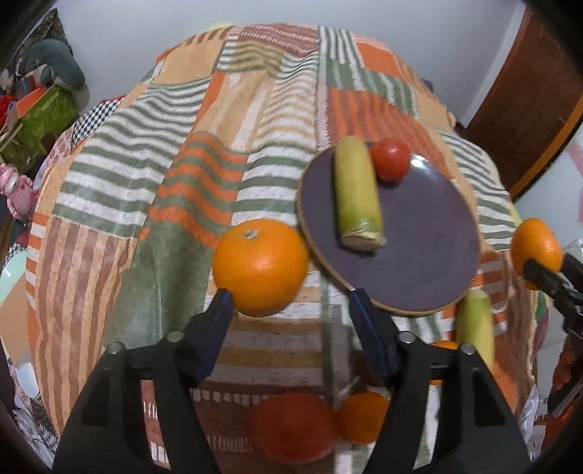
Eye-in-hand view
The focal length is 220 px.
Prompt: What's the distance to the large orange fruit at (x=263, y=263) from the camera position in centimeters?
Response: 11.8

